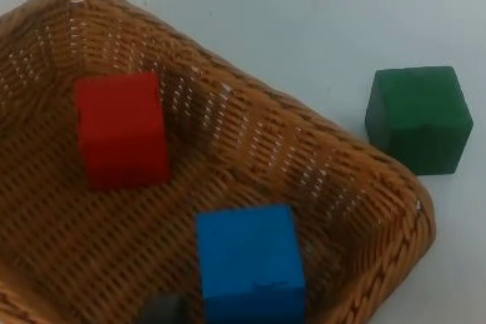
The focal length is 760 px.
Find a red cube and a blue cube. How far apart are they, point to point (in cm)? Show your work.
Red cube: at (119, 106), depth ≈ 44.7 cm
Blue cube: at (251, 269), depth ≈ 37.6 cm
Difference in the image plane ≈ 11.0 cm
Depth difference = 44.7 - 37.6 = 7.1 cm
Straight-line distance = sqrt(difference in the image plane^2 + depth difference^2) = sqrt(11.0^2 + 7.1^2) = 13.1 cm
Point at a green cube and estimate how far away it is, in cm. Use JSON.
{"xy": [419, 121], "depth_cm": 45.1}
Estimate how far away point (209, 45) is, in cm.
56.4
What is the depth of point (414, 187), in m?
0.40
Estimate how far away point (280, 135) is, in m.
0.45
